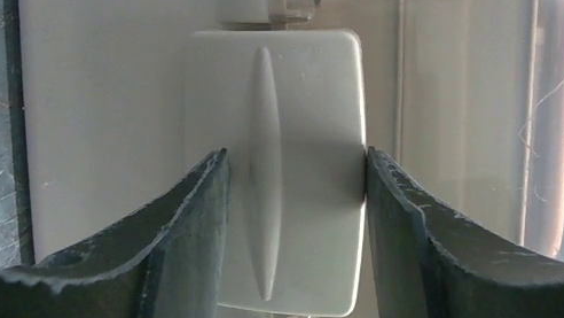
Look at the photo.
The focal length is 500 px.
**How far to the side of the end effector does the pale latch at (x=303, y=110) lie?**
right 2 millimetres

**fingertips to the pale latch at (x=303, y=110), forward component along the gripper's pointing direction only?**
10 millimetres

